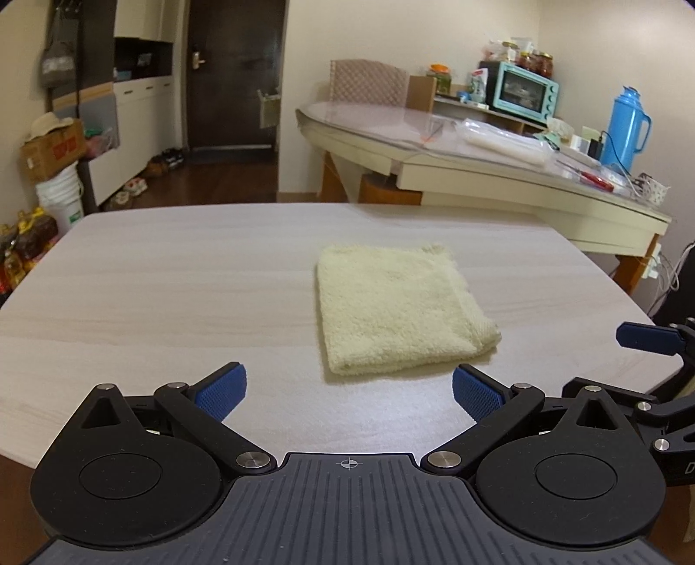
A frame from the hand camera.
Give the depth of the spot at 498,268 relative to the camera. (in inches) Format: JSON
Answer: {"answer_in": 14}
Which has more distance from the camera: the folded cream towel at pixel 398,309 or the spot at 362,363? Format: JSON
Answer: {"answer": "folded cream towel at pixel 398,309"}
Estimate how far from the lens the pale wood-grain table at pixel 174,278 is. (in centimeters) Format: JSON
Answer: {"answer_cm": 28}
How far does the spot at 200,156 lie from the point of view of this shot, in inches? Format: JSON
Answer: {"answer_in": 108}
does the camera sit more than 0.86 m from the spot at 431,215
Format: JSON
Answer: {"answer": false}
